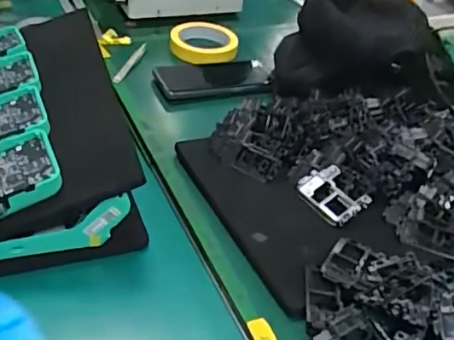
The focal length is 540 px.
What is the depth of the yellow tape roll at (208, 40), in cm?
82.3
